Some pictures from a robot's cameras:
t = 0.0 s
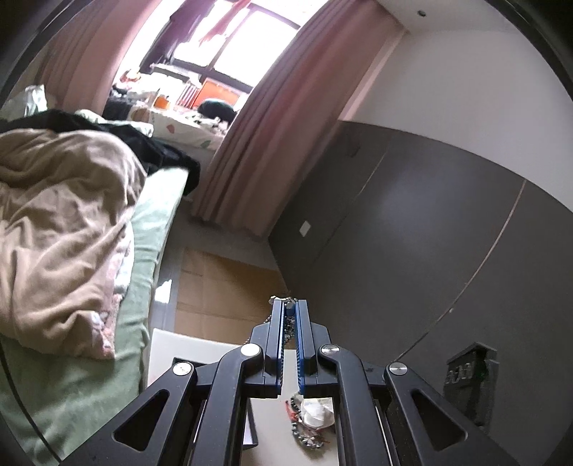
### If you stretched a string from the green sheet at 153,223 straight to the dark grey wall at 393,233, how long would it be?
~35.1 inches

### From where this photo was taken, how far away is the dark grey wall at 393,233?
~34.0 inches

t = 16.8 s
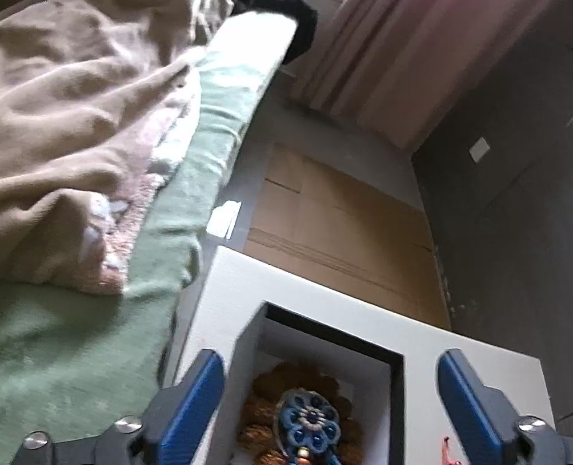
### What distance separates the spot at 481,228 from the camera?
~40.3 inches

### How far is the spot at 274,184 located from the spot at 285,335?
~36.1 inches

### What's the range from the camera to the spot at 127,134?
~11.4 inches

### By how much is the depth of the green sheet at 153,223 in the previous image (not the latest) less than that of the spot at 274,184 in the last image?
22.4 inches

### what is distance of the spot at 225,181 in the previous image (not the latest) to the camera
~54.9 inches

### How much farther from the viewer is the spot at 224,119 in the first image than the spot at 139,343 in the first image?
~43.0 inches

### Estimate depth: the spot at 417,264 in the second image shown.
~44.7 inches

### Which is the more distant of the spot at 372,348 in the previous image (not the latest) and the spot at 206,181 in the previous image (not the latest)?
the spot at 206,181 in the previous image (not the latest)

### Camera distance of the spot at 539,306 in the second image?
~27.7 inches

